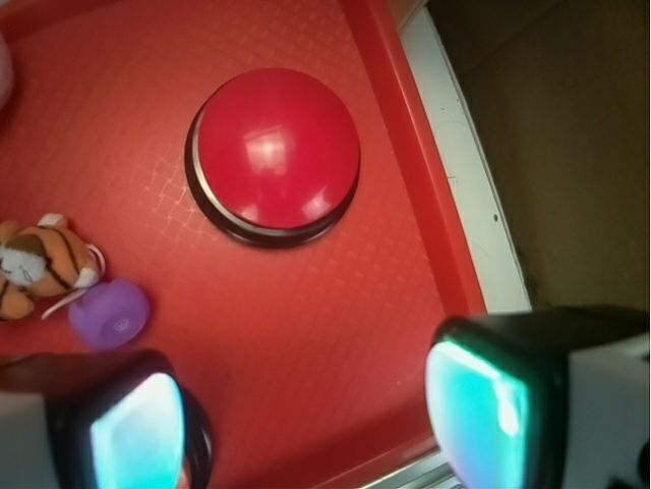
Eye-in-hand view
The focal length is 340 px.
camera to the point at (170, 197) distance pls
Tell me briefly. From where the picture was taken, the point at (170, 197) is about 16.5 centimetres away.
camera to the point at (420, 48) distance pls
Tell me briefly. From where the picture was taken, the point at (420, 48) is about 19.7 centimetres away.
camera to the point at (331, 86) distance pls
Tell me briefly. From where the picture was taken, the point at (331, 86) is about 18.2 centimetres away.
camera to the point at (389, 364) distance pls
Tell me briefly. From where the picture was taken, the point at (389, 364) is about 18.8 centimetres away.
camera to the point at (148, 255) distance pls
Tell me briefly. From where the picture was taken, the point at (148, 255) is about 16.3 centimetres away.
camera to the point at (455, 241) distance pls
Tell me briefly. From where the picture was taken, the point at (455, 241) is about 17.8 centimetres away.
